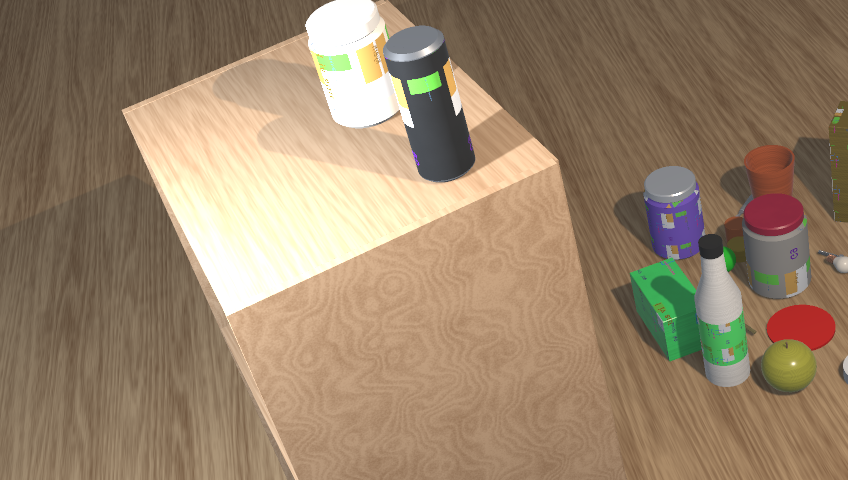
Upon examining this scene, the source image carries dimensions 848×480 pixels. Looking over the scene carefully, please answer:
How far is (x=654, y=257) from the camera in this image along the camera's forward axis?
79.25 inches

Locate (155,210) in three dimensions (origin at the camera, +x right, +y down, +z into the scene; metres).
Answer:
(-0.503, -0.055, 2.457)

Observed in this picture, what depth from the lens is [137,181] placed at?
8.379 ft

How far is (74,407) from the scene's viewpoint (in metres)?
2.06

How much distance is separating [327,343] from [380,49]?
0.932 feet

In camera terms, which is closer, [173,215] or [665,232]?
[173,215]

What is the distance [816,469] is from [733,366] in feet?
0.60

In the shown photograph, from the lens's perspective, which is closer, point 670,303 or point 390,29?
point 390,29

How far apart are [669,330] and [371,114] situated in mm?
712

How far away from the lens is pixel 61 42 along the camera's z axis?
3140 mm

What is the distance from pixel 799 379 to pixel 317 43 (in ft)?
2.75

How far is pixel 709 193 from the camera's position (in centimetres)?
210.3

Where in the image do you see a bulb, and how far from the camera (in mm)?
(839,263), 1875 mm

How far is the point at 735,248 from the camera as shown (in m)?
1.95

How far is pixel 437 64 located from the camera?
1.09 meters

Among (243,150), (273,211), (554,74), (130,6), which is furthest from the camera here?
(130,6)

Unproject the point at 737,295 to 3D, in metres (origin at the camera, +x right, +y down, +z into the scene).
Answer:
(0.405, 0.072, 1.691)

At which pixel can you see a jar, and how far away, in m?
(776, 246), 1.811 m

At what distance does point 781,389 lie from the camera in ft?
5.63
